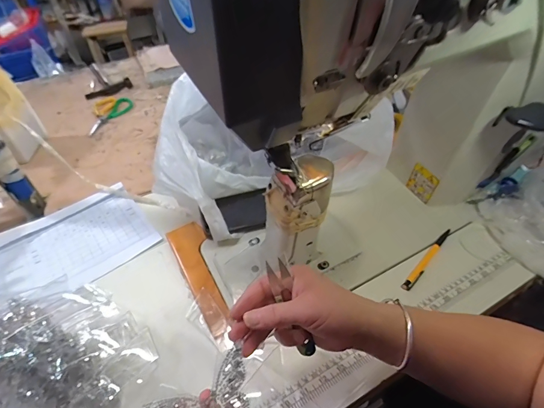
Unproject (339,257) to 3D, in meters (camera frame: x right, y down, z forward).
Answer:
(0.106, 0.084, 0.534)

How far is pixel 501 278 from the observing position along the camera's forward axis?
0.47 meters

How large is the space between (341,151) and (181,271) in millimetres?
337

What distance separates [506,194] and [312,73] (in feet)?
1.58

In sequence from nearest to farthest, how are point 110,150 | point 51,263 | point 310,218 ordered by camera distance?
1. point 310,218
2. point 51,263
3. point 110,150

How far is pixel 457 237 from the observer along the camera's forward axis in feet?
1.76

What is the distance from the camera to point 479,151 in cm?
49.9

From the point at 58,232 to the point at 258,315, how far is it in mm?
464

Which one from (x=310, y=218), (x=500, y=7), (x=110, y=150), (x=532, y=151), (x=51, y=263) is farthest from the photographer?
(x=110, y=150)

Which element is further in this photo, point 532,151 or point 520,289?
point 532,151

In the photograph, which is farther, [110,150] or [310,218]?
[110,150]

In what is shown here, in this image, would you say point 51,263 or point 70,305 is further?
point 51,263

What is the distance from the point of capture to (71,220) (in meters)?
0.61

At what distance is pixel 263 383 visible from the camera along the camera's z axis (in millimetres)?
394

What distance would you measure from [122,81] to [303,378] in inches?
38.04

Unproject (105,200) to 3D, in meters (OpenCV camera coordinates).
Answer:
(-0.315, -0.007, 0.641)

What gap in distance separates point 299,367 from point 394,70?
1.102 ft

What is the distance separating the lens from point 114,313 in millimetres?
472

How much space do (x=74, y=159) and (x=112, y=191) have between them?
21.3cm

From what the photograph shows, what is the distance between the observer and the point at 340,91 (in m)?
0.28

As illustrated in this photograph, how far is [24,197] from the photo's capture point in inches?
23.46

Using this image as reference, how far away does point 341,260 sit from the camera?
0.53 metres

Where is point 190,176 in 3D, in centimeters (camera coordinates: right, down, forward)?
(-12.0, -4.1, 50.2)
